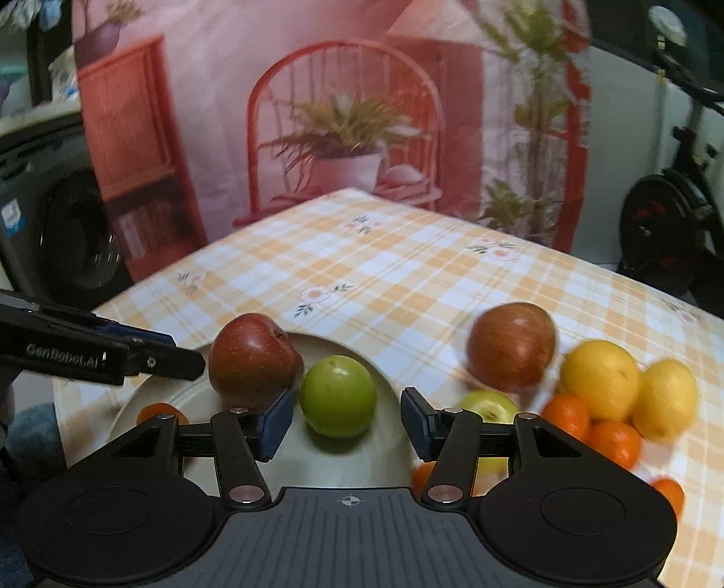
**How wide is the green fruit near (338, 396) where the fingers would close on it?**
My estimate is 4.3 cm.

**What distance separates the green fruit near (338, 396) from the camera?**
About 18.1 cm from the camera.

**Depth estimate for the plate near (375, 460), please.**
I'd say 18.2 cm.

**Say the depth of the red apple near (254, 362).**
Estimated at 18.9 cm.

